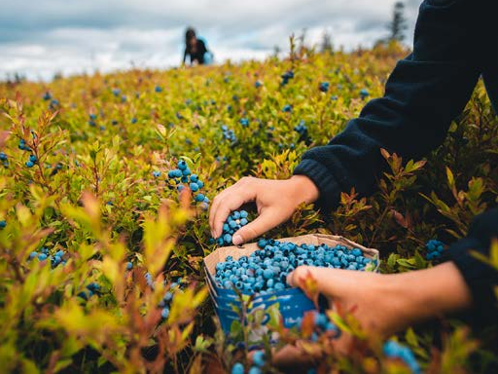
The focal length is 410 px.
What's the depth to the cardboard berry basket located at [265, 300] in cm? Round it. Spell it out.

Thirty-eight centimetres

What's the physical length of the cardboard berry basket located at [265, 300] in cm? Round it. Spell it out.

Seventeen centimetres

Report the depth value at the basket of blueberries located at [272, 273]. Answer in cm. Round it. Spell it out.

Forty-four centimetres

